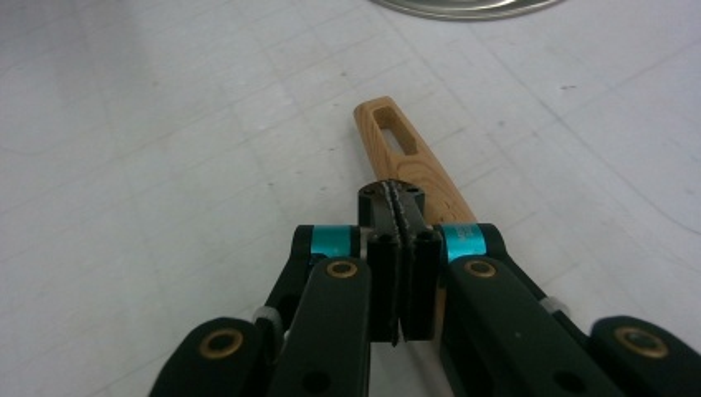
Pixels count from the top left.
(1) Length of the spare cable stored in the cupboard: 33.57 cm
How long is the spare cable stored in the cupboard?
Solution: The spare cable is 33.57 cm long.
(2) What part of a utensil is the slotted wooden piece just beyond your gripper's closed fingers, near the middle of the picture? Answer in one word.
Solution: Handle
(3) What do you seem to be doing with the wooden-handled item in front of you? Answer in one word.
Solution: Grasping
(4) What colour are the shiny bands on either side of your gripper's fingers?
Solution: The shiny bands are teal blue.
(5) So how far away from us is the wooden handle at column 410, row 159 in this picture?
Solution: Roughly 104 mm
